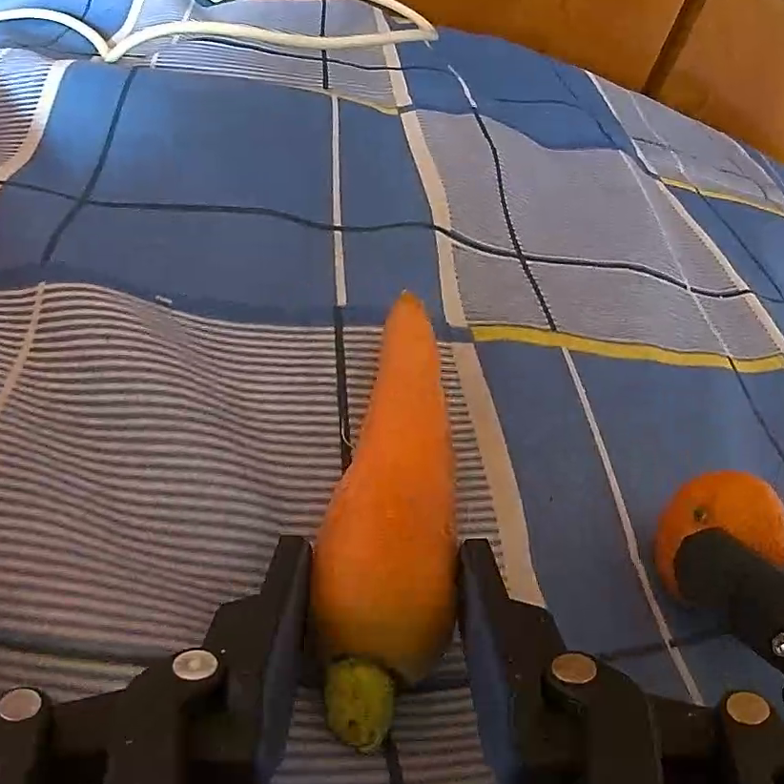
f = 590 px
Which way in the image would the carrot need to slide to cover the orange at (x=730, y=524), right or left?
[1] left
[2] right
2
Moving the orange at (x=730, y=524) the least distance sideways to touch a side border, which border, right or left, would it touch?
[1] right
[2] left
1
